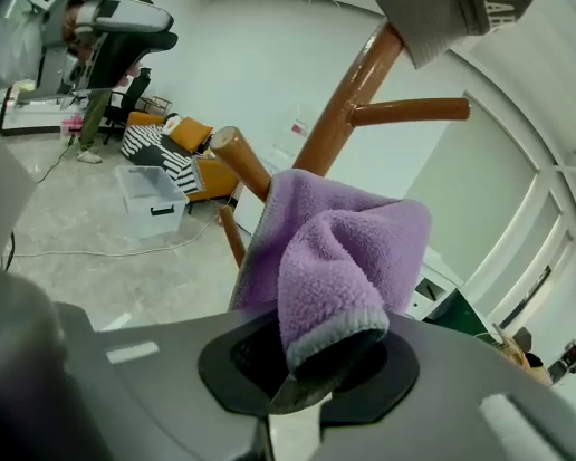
Find the depth of point (242,122).
~1.64 m

Report the depth value at point (389,87).
~1.05 m

What's the camera's distance to point (381,159)?
~1.29 m

How far is point (245,207) away from point (445,220)?
~2.00 m

how far between point (389,87) and point (381,159)
~0.70 m

Camera distance of point (245,207)?
~1.61 m

How far is point (445,220) from where the picture was taken?
~1.23 m

How distant is point (242,122) from point (191,233)?
~1.27 m

